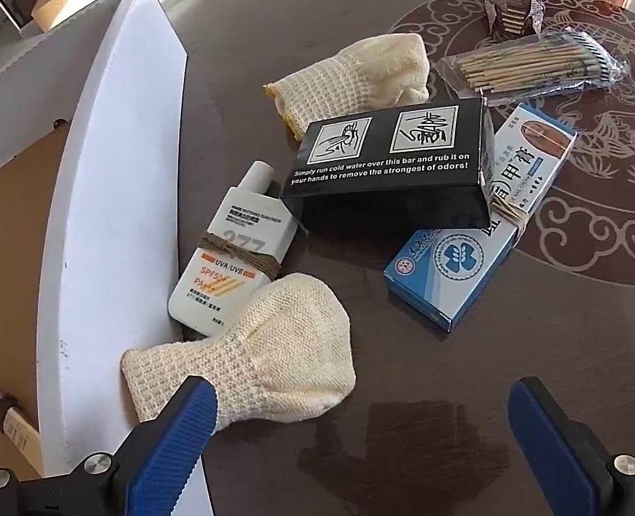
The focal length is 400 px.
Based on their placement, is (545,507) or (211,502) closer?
(545,507)

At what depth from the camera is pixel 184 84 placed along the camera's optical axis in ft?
1.065

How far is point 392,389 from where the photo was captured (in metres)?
0.185

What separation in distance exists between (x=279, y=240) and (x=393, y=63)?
0.426ft

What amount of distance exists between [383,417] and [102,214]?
0.545ft

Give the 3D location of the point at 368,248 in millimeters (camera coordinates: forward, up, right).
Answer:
(218, 5, 28)

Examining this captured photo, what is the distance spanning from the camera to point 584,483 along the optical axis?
0.058 m

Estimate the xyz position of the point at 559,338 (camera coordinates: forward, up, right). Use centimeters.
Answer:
(17.4, -4.1, 12.4)

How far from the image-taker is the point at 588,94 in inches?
9.09

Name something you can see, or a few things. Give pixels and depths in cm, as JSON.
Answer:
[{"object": "sunscreen bottle", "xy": [230, 264], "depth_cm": 21.6}, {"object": "blue-and-white box", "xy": [471, 237], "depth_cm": 18.2}, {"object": "black box", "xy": [387, 166], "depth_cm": 17.5}, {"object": "white container", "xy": [110, 211], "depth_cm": 17.5}, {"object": "cream knitted mitt", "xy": [265, 353], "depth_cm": 15.7}]

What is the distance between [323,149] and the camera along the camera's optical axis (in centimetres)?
20.4

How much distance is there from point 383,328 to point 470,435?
2.77 inches

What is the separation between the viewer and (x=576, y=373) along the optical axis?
6.49 inches

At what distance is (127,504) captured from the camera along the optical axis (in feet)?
0.205

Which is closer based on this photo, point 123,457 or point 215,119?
point 123,457

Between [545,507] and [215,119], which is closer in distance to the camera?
[545,507]

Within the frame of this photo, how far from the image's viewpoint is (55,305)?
0.125 metres

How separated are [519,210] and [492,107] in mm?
104
